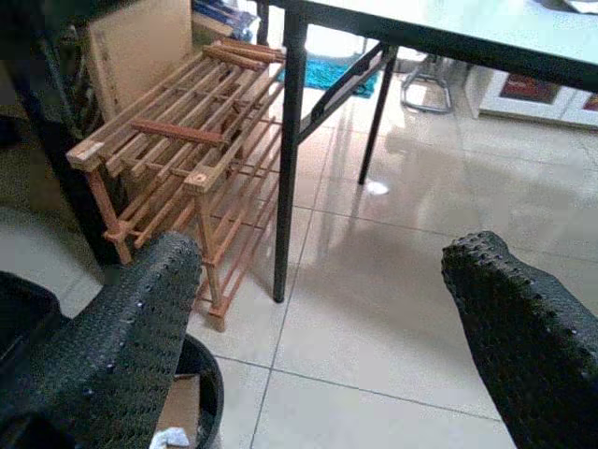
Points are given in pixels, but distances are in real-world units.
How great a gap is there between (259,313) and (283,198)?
326 millimetres

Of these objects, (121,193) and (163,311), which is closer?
(163,311)

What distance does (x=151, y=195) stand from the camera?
2.538 feet

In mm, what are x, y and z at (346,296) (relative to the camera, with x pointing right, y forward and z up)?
(115, 947, -188)

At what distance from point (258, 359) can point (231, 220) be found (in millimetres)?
401

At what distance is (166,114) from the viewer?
2.203 ft

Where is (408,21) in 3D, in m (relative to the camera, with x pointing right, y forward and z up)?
(0.108, 0.372, 0.197)

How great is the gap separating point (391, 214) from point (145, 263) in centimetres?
113.3

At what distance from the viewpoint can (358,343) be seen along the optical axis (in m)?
0.859

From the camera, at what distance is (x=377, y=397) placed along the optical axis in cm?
78.0

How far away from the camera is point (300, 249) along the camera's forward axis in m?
1.047

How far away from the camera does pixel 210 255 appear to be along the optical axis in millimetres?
667

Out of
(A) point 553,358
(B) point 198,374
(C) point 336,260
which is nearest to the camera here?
(A) point 553,358

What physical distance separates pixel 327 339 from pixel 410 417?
0.230 meters

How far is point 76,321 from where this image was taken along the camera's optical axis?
68 mm

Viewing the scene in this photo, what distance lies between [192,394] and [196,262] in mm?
592

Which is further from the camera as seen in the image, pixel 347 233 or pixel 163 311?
pixel 347 233

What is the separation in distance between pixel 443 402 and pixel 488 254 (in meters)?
0.826

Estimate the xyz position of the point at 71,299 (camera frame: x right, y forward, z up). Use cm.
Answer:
(-53.4, 87.4, -18.4)

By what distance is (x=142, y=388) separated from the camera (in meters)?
0.069

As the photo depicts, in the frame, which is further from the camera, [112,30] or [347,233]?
[347,233]

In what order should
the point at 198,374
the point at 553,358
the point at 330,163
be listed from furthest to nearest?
1. the point at 330,163
2. the point at 198,374
3. the point at 553,358

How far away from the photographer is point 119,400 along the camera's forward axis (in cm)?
6.2
